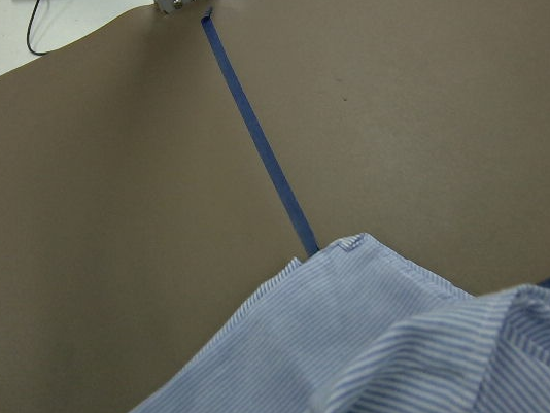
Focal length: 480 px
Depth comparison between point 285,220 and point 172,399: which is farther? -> Farther: point 285,220
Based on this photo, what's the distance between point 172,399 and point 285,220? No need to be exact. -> Estimated: 0.13 m.
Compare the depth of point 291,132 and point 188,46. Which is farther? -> Looks like point 188,46.
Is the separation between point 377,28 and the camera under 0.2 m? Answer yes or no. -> no
